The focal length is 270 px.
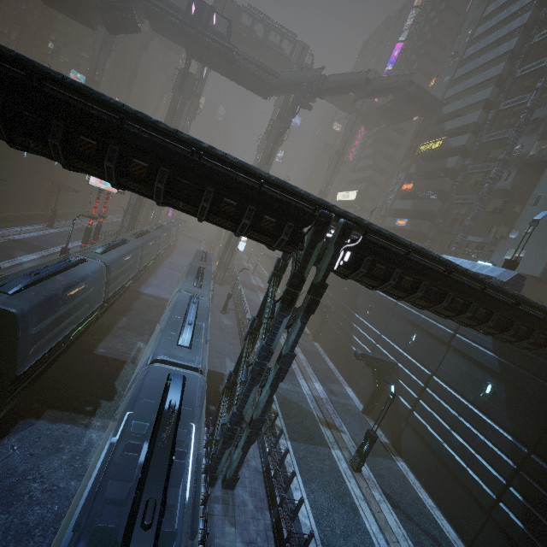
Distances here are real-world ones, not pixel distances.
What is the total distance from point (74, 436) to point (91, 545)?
8.74 m

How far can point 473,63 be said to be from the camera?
128 feet

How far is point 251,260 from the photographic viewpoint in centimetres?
7700

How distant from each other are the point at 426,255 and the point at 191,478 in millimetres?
12724

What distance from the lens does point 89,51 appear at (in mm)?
61438

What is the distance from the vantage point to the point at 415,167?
43.1 metres

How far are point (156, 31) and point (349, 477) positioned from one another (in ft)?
177

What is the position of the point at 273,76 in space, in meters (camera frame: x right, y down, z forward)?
(-0.06, -27.48, 38.16)

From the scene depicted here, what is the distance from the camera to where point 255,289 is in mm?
46875

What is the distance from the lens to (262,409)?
1092 centimetres

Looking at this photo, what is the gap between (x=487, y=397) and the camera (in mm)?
15117

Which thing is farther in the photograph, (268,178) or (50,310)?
(50,310)

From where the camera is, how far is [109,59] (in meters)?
62.5

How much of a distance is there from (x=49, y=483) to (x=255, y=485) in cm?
803

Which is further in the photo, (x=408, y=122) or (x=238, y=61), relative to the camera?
(x=408, y=122)

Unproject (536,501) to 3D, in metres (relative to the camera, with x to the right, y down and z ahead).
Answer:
(11.44, 9.92, 11.91)

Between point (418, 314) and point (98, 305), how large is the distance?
22.6 meters

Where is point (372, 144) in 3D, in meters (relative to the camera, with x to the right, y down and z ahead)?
(23.73, -30.92, 65.75)

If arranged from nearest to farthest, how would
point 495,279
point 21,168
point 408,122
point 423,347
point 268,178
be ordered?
point 268,178
point 495,279
point 423,347
point 21,168
point 408,122

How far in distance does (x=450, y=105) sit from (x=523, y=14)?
11.0 meters

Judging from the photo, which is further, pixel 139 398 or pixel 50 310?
pixel 50 310

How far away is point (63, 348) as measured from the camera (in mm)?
14172

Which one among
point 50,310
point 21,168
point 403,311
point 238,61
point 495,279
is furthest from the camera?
point 238,61
